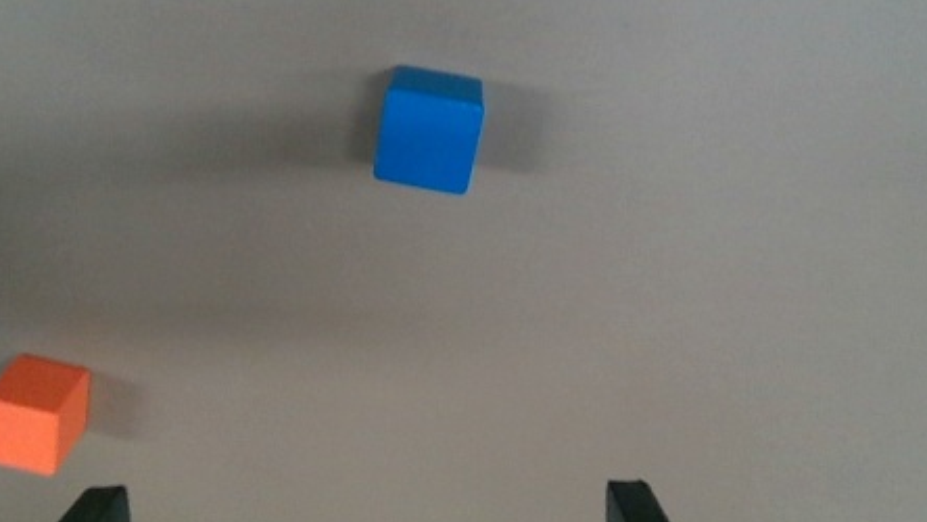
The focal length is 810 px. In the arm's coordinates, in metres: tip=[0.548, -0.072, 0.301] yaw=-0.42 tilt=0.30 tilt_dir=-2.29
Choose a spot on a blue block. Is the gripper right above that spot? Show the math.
Blue block: pixel (433, 109)
Spot straight below the gripper: (441, 118)
Offset right in the picture: about -0.004 m
Offset up in the picture: about 0.005 m
Picture right, in the arm's axes = (cos(yaw), sin(yaw)) = (cos(-0.42), sin(-0.42)) = (0.913, -0.408)
Picture up, in the arm's axes = (-sin(yaw), cos(yaw)) = (0.408, 0.913)
Move = offset right * picture right + offset up * picture up = -0.004 * (0.913, -0.408) + 0.005 * (0.408, 0.913) = (-0.002, 0.006) m
New position = tip + move = (0.548, -0.072) + (-0.002, 0.006) = (0.546, -0.066) m
Length of the move = sqrt((-0.002)^2 + 0.006^2) = 0.006 m
Lined up (within 0.02 m)? 0.006 < 0.02, so yes
